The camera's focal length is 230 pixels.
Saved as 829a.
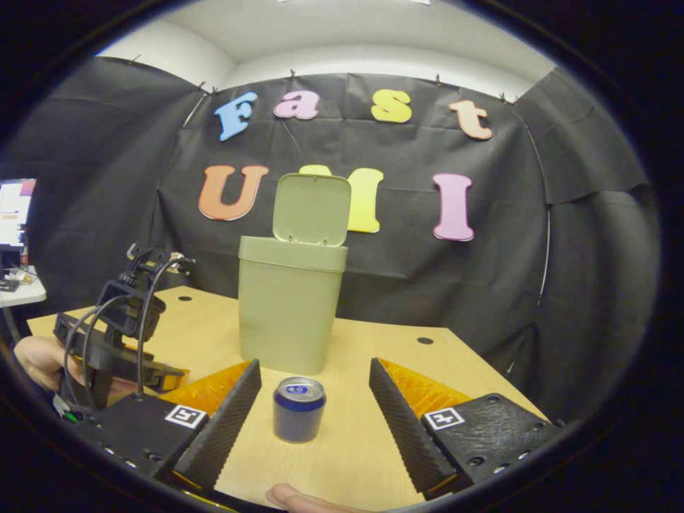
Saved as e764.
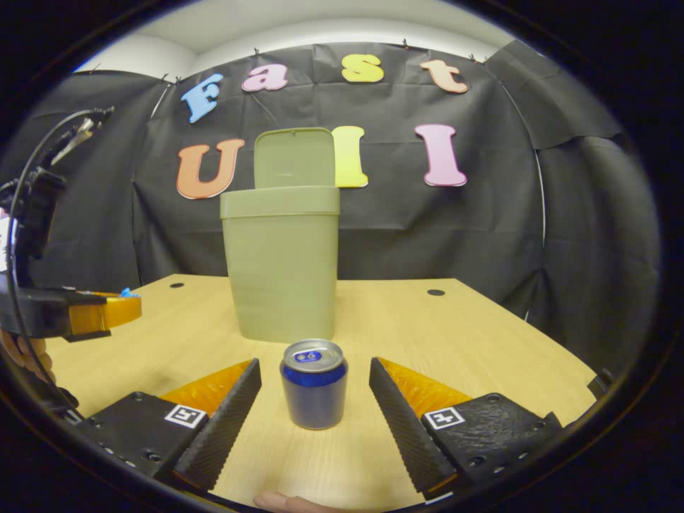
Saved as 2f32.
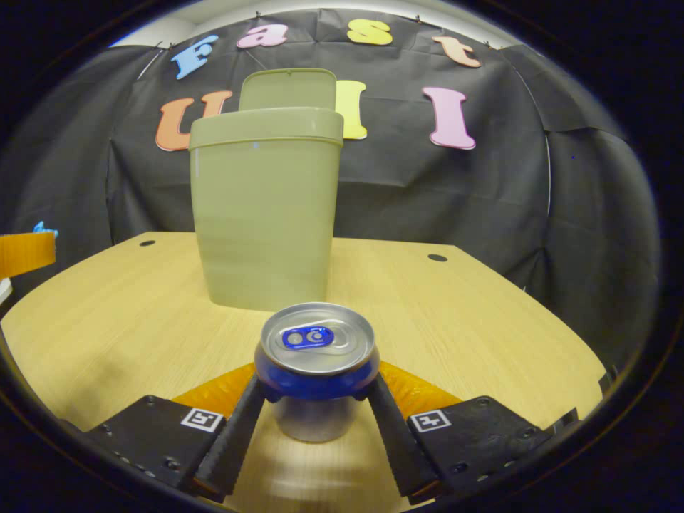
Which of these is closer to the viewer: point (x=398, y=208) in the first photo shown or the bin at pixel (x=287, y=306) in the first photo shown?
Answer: bin at pixel (x=287, y=306) in the first photo shown
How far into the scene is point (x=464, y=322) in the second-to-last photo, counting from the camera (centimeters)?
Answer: 45.5
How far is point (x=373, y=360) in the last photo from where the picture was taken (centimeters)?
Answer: 10.2
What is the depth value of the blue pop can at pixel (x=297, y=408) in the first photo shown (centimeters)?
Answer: 18.5
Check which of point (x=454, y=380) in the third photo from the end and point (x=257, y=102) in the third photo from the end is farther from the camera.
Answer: point (x=257, y=102) in the third photo from the end
